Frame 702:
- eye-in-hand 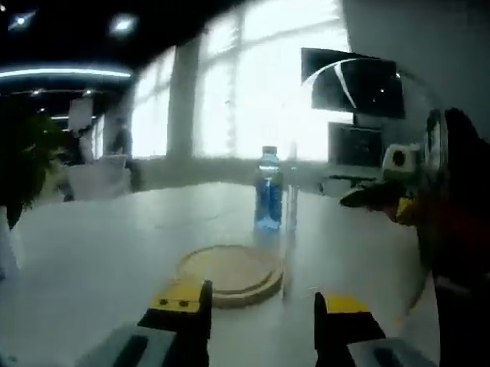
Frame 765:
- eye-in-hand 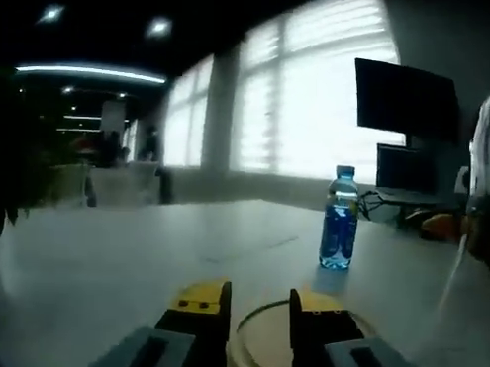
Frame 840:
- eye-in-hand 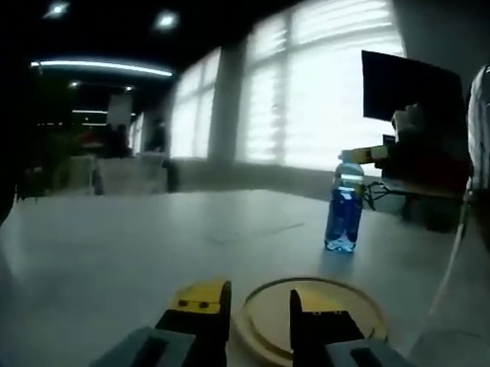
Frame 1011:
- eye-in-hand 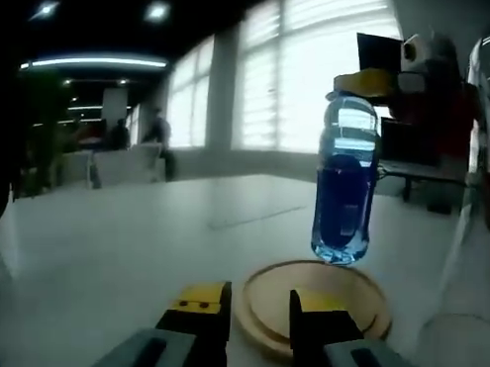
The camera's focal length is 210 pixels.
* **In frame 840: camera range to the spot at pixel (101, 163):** 1073 millimetres.
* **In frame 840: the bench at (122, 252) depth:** 331 millimetres.
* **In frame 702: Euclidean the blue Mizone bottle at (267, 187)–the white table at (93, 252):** 447 millimetres.
